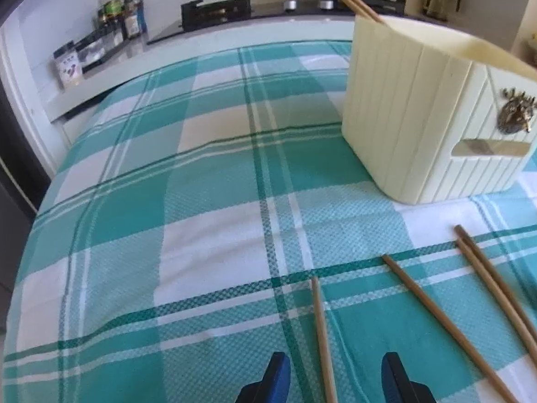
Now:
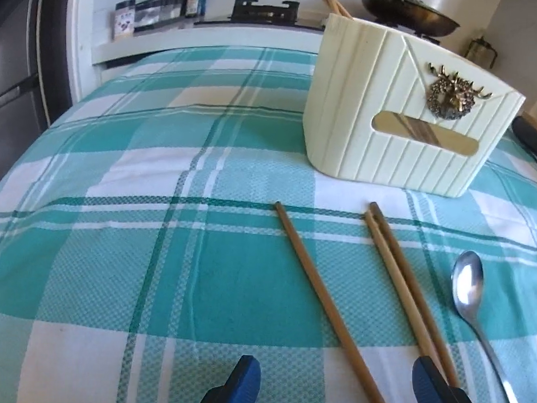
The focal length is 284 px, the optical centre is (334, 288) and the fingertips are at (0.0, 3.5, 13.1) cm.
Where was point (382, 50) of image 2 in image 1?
[466, 83]
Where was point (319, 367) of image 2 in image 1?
[477, 400]
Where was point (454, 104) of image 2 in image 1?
[521, 122]
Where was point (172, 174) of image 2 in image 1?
[252, 249]
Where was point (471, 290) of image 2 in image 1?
out of view
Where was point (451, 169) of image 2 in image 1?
[508, 170]
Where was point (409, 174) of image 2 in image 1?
[476, 184]
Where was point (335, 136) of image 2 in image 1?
[416, 167]
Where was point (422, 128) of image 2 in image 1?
[489, 145]
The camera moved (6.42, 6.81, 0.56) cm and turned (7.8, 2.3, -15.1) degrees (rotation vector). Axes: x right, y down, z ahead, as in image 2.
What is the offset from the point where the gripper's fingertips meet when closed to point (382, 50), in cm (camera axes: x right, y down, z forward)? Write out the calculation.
Match in image 1: (466, 83)
Lens distortion: too large to triangulate
Depth by eye ≈ 12.4 cm
Right of the camera ≈ 2.9 cm
Down from the camera ≈ -14.2 cm
From the fingertips = (right, down, depth) − fingertips = (2.9, -14.2, 12.4) − (0.0, 3.5, 13.1) = (2.9, -17.7, -0.7) cm
Between the fingers? no
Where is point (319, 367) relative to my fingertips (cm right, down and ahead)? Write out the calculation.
Match in image 1: (477, 400)
Lens distortion: too large to triangulate
Depth by eye ≈ 13.1 cm
Right of the camera ≈ -0.7 cm
Down from the camera ≈ 3.8 cm
From the fingertips = (right, down, depth) − fingertips = (-0.7, 3.8, 13.1) − (0.0, 3.5, 13.1) = (-0.7, 0.3, 0.0) cm
Between the fingers? yes
